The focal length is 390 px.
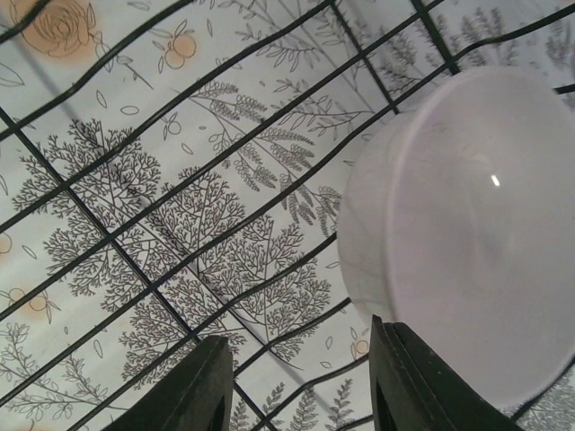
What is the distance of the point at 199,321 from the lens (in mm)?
187

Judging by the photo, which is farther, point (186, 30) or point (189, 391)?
point (186, 30)

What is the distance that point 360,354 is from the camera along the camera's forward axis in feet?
0.68

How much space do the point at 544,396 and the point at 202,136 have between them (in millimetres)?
262

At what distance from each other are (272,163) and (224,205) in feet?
0.10

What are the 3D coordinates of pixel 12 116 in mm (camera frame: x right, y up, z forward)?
(-114, 41, 160)

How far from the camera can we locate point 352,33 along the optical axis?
7.49 inches

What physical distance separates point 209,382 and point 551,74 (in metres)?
0.25

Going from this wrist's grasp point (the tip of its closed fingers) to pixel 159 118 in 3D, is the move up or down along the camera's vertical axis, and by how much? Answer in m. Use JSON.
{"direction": "up", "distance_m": 0.075}

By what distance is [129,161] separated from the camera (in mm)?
172

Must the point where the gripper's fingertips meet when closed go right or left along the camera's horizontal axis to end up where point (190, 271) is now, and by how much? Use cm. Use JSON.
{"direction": "left", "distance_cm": 4.9}

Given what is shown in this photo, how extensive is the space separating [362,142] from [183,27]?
10.0 centimetres

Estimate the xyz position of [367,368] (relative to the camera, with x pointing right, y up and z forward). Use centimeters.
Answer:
(4.4, -8.4, 21.0)

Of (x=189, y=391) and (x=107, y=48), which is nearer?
(x=189, y=391)

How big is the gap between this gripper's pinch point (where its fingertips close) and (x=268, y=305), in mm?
100

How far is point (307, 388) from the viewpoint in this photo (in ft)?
0.67

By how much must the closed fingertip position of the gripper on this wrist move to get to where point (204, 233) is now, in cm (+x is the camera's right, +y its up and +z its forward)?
(-4.2, 2.6, 8.8)

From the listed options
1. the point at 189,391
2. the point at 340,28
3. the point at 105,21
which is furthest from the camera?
the point at 340,28

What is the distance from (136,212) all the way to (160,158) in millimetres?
27

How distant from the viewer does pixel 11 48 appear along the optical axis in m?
0.16

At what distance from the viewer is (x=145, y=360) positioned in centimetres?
18.2

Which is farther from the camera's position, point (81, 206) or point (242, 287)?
point (242, 287)

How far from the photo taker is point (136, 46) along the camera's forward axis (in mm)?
168

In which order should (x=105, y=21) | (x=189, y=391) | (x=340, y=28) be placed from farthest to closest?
(x=340, y=28), (x=105, y=21), (x=189, y=391)

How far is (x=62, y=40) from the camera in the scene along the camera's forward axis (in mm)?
162

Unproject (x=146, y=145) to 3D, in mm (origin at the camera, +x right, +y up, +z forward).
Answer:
(-63, 31, 173)

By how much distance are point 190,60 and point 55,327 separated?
0.440 ft
